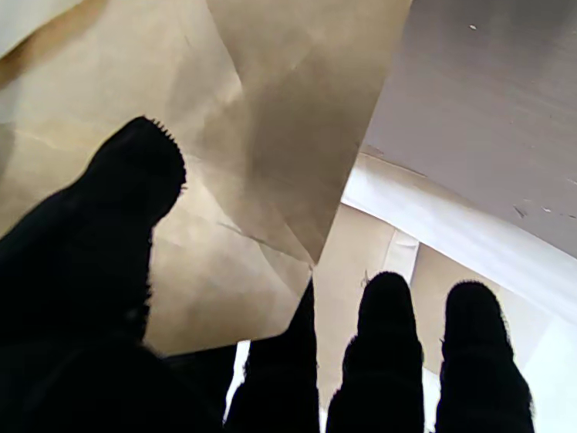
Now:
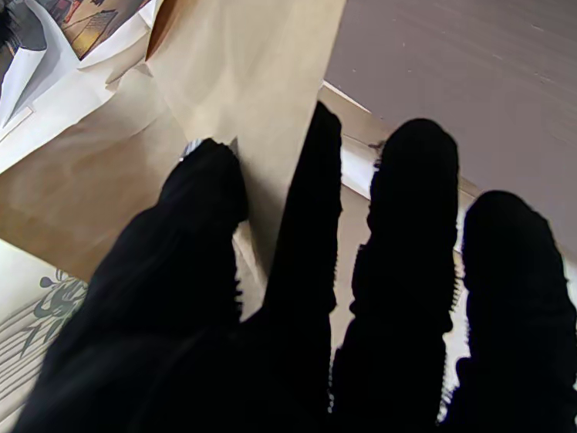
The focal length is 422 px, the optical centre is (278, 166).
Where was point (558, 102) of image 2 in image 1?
[434, 74]
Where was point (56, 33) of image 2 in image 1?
out of view
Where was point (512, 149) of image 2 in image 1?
[406, 119]
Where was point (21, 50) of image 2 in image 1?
out of view
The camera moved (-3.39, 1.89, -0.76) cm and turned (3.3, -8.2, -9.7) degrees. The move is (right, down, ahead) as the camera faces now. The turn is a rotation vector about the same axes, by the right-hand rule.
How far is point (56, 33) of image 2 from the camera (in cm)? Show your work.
Match in image 1: out of view, so can't triangulate
Depth by eye ≈ 279.8 cm
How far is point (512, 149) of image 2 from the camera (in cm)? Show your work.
Match in image 1: (406, 119)
Lens distortion: small
Corrected for the turn = (406, 119) rotated by (-3.3, 8.2, 9.7) degrees = (479, 170)
Shift in x = 479 - 512 = -33 px
Pixels from centre = 479 - 278 = 201 px
Depth = (focal length * move right - pixels from centre * move ahead) / shift = (422 * (-3.39) - 201 * (-0.76)) / (-33) = (-1430.58 - (-152.76)) / (-33) = -1277.82 / (-33) = 38.7 cm
